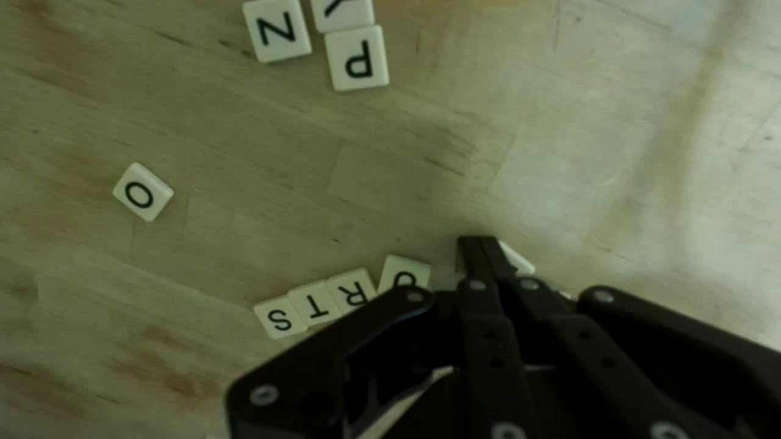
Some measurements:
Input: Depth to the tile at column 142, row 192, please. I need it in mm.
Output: Roughly 178 millimeters from the viewpoint.
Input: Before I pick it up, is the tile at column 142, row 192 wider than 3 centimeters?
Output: No.
